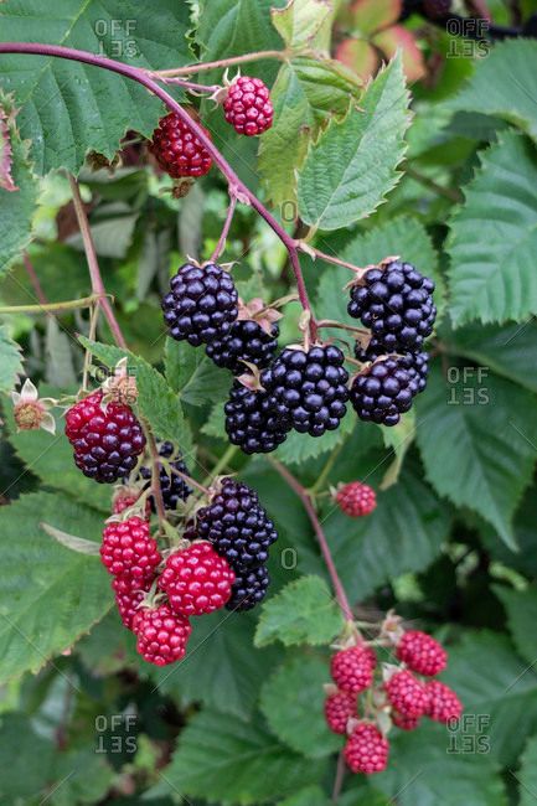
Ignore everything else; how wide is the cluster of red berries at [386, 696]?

4 cm.

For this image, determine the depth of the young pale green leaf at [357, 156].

32 cm.

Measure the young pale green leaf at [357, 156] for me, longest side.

5 cm.

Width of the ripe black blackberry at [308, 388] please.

2 cm.

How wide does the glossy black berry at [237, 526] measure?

2 cm.

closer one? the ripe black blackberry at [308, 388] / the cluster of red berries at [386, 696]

The ripe black blackberry.

